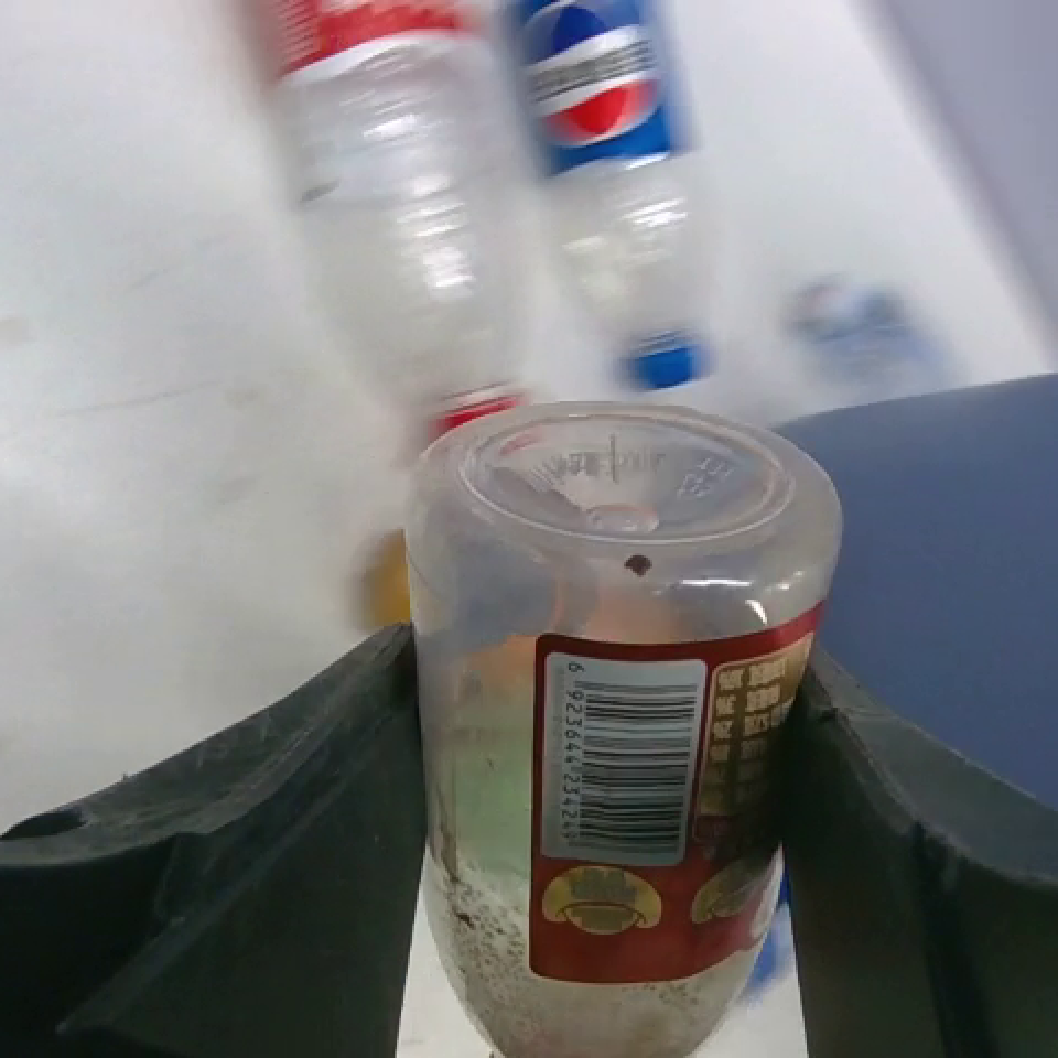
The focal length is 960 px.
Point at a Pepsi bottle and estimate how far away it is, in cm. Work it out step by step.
Location: (596, 87)
Edges: (549, 203), (689, 173)
Span in the image = √((689 - 549)² + (203 - 173)²) = 143 px
Real span ≈ 6.0 cm
Depth = focal length · real span / span in the image = 960 · 6.0 / 143 = 40.3 cm
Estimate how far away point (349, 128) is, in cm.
31.1
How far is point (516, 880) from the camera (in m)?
0.124
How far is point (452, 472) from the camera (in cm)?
11.7
